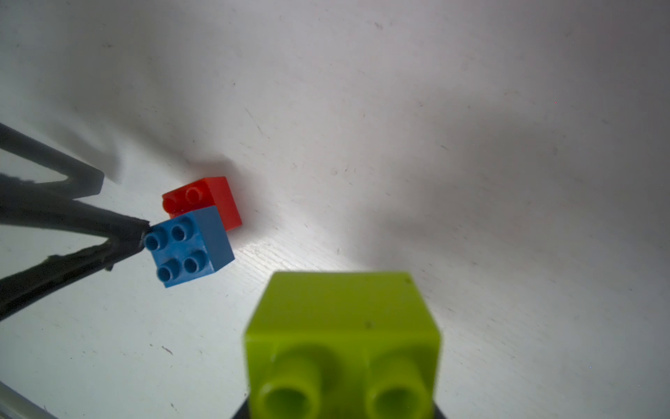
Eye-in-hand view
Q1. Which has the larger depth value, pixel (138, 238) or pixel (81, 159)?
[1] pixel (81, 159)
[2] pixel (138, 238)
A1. [1] pixel (81, 159)

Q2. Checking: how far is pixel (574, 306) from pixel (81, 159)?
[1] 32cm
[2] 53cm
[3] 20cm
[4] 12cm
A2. [1] 32cm

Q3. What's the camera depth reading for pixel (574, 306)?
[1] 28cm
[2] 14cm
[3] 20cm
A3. [2] 14cm

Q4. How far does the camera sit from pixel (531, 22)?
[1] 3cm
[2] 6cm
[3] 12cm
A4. [3] 12cm

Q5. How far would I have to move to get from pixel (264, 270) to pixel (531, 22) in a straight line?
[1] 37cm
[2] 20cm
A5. [2] 20cm

